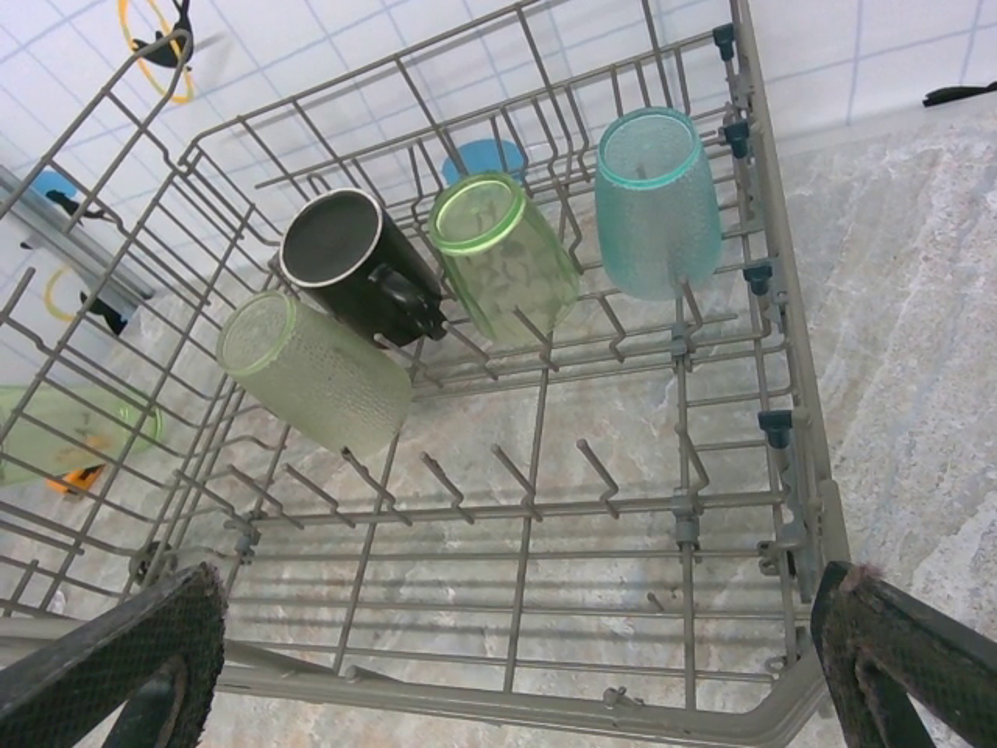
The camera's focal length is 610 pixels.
Q: Must the end effector translate rightward to align with the black mug? Reply YES or NO.
A: NO
Q: The light-green tumbler @ (312, 373) sideways from the fingers: how far?
A: 119 millimeters left
Q: How far is the teal tumbler @ (658, 203) from the end of the gripper fingers?
A: around 268 millimeters
Q: Please report the distance between the fingertips and the green tumbler @ (502, 259).
A: around 290 millimeters
Q: How far in front of the end effector tip, along its axis, is the black mug?
A: around 317 millimeters
Q: I need the approach-axis distance from the fingertips to the light-green tumbler @ (312, 373).
A: around 254 millimeters
